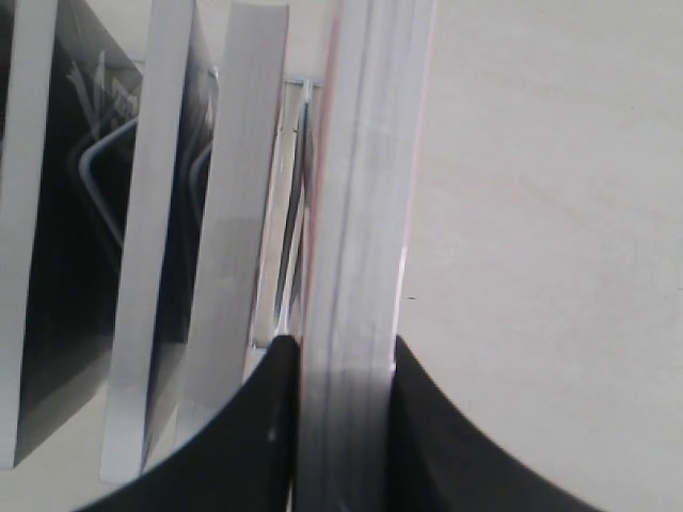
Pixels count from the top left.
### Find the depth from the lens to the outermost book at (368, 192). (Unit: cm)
It's roughly 8.5 cm from the lens.

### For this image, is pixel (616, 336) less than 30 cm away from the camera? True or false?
False

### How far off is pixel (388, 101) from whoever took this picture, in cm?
The camera is 8.4 cm from pixel (388, 101).

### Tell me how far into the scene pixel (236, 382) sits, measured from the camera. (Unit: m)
It's roughly 0.157 m from the lens.

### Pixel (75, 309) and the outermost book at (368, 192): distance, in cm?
They're about 15.4 cm apart.

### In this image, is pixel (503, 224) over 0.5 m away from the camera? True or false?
False

